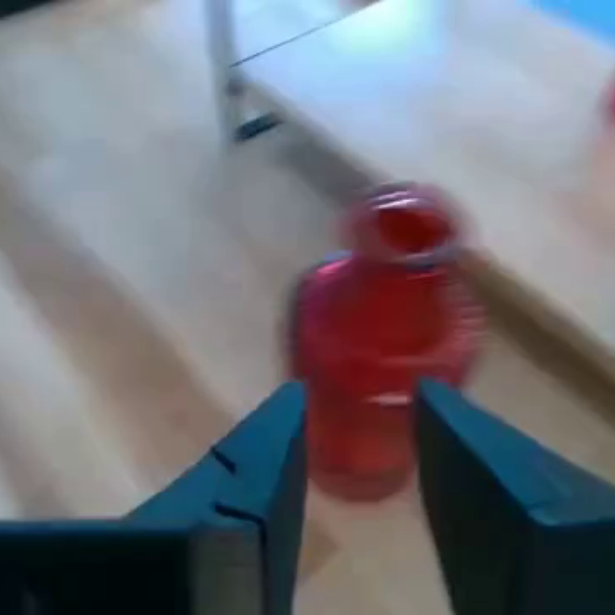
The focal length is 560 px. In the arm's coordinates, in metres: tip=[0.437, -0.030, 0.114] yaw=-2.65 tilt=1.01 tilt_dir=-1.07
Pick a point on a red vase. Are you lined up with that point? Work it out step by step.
Red vase: pixel (386, 325)
Spot straight below the gripper: (342, 557)
Error right in the picture ≈ 0.008 m
Error up in the picture ≈ 0.025 m
Picture right, in the arm's axes = (cos(yaw), sin(yaw)) = (cos(-2.65), sin(-2.65)) = (-0.882, -0.472)
Picture up, in the arm's axes = (-sin(yaw), cos(yaw)) = (0.472, -0.882)
Move = error right · picture right + error up · picture up = 0.008 · (-0.882, -0.472) + 0.025 · (0.472, -0.882) = (0.005, -0.026) m
New position = tip + move = (0.437, -0.030) + (0.005, -0.026) = (0.442, -0.056) m
Length of the move = √(0.005² + (-0.026)²) = 0.026 m
Lined up (within 0.02 m)? 0.026 ≥ 0.02, so no
